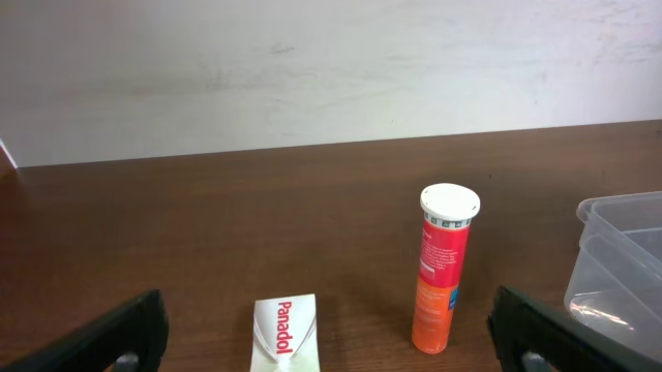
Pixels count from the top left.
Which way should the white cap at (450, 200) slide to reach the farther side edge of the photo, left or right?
left
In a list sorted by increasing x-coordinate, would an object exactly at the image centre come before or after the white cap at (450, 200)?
before
